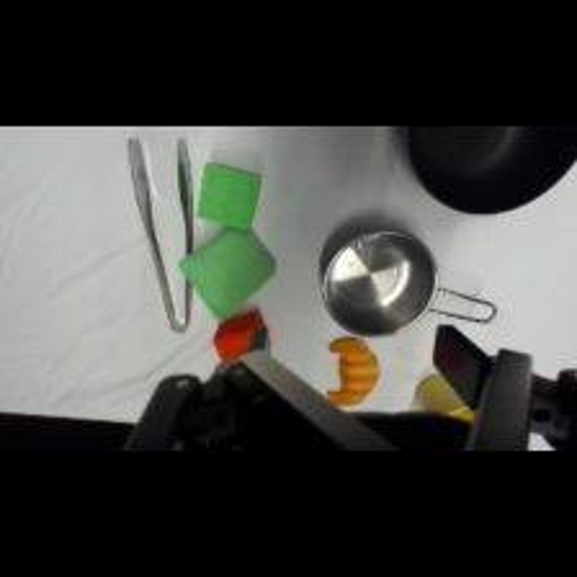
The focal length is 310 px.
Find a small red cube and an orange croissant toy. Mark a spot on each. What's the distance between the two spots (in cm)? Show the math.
Small red cube: at (240, 338), depth: about 38.1 cm
Orange croissant toy: at (354, 369), depth: about 42.8 cm
Offset in the image plane: about 15.6 cm
Depth offset = 42.8 - 38.1 = 4.7 cm
Distance = sqrt(offset in the image plane^2 + depth offset^2) = sqrt(15.6^2 + 4.7^2) = 16.3 cm
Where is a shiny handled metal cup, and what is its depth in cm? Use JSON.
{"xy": [377, 282], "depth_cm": 40.6}
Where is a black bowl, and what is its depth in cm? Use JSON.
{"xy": [495, 166], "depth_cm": 35.6}
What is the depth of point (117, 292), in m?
0.41
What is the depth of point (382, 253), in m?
0.39
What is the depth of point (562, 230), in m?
0.39
